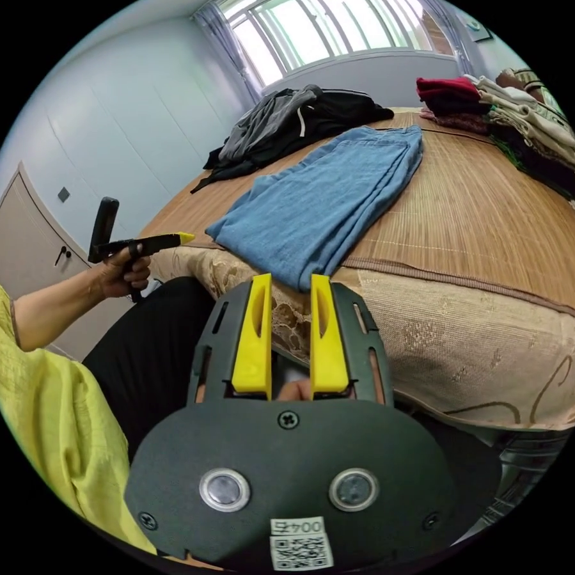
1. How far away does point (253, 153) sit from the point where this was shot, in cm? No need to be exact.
58 centimetres.
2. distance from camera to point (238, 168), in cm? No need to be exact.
58 centimetres.
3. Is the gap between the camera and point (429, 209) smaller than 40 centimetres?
Yes.
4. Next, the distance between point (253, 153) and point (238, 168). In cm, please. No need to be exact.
9 centimetres.
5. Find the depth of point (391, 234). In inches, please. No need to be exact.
7 inches.
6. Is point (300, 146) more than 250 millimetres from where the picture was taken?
Yes.
